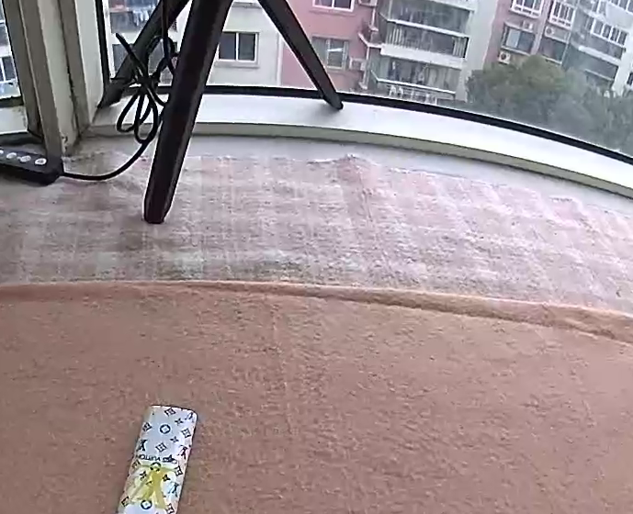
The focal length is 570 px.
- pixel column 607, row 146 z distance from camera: 537 mm
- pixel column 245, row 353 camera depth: 271 mm
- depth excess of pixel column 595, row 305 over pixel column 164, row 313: 84 mm
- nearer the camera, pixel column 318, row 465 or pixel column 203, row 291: pixel column 318, row 465
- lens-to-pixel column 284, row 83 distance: 456 mm
